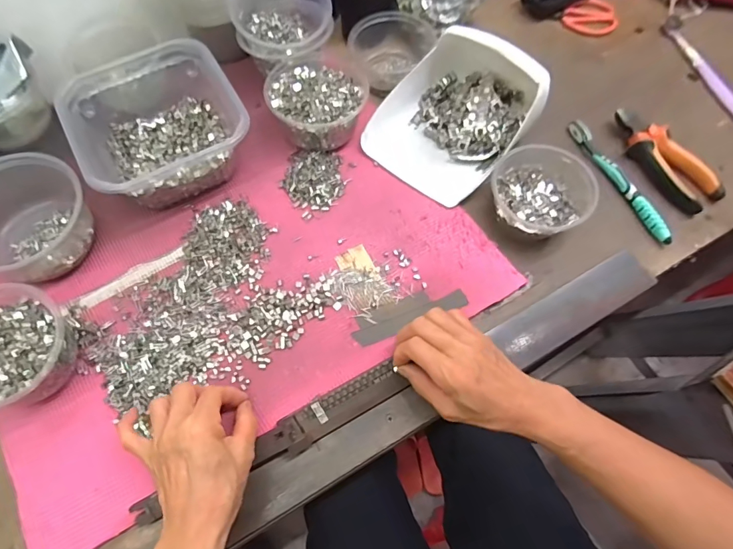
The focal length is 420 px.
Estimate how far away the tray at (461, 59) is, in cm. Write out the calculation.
Edges: (517, 46), (401, 180)
Real size ≈ 20.3 cm
Size in pixels = √((517 - 401)² + (180 - 46)²) = 177 px
Depth = focal length · real size / size in pixels = 420 · 20.3 / 177 = 48.2 cm
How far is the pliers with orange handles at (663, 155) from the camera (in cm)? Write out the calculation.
Edges: (616, 109), (715, 201)
Real size ≈ 16.0 cm
Size in pixels = √((715 - 616)² + (201 - 109)²) = 135 px
Depth = focal length · real size / size in pixels = 420 · 16.0 / 135 = 49.8 cm
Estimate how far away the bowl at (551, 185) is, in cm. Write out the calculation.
Edges: (491, 190), (599, 190)
Real size ≈ 11.7 cm
Size in pixels = 599 - 491 = 108 px
Depth = focal length · real size / size in pixels = 420 · 11.7 / 108 = 45.5 cm
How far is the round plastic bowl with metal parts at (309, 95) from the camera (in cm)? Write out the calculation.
Edges: (263, 97), (369, 97)
Real size ≈ 12.6 cm
Size in pixels = 369 - 263 = 106 px
Depth = focal length · real size / size in pixels = 420 · 12.6 / 106 = 49.9 cm
